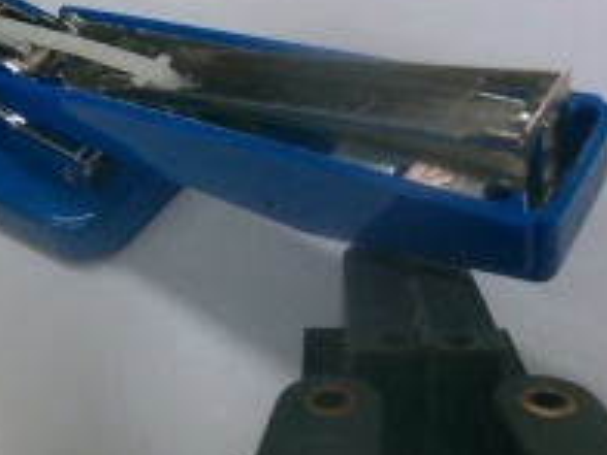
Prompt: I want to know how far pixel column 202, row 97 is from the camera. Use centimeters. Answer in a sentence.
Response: The depth is 9.6 cm.

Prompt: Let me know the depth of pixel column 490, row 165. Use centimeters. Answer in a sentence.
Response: The camera is 7.8 cm from pixel column 490, row 165.

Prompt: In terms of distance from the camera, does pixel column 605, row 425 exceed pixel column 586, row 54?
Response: No

